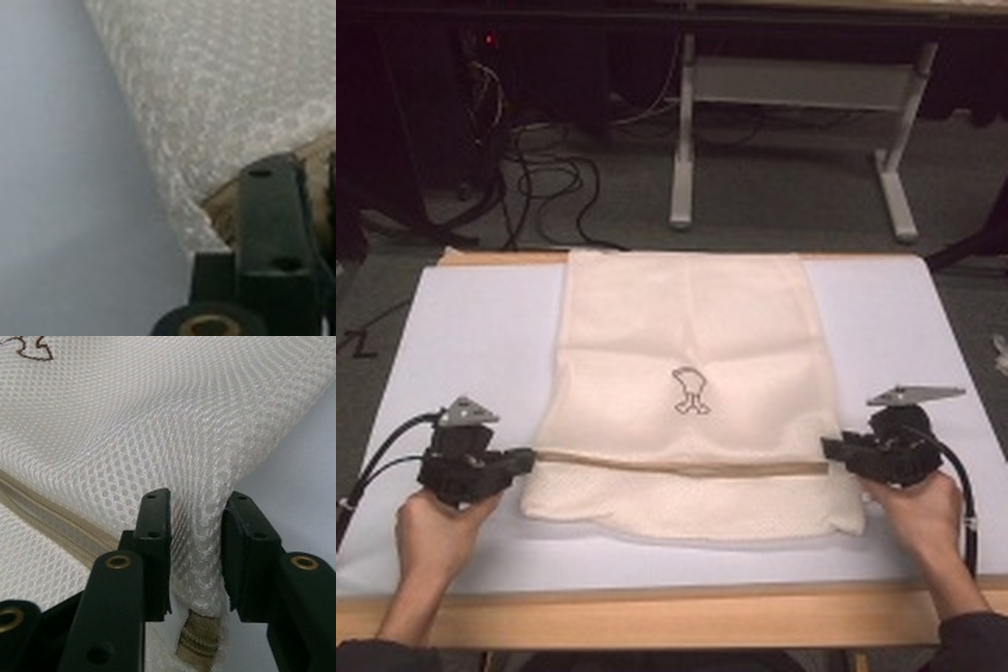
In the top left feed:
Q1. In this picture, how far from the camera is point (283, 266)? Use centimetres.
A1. I'd say 8.0 cm.

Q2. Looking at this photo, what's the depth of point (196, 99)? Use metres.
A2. 0.152 m or so.

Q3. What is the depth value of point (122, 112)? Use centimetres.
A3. I'd say 16.6 cm.

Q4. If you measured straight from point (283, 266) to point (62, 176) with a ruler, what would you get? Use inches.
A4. Roughly 3.4 in in a straight line.

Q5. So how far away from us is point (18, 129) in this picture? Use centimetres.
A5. I'd estimate 16.2 cm.

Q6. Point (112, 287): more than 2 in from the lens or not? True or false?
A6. True.

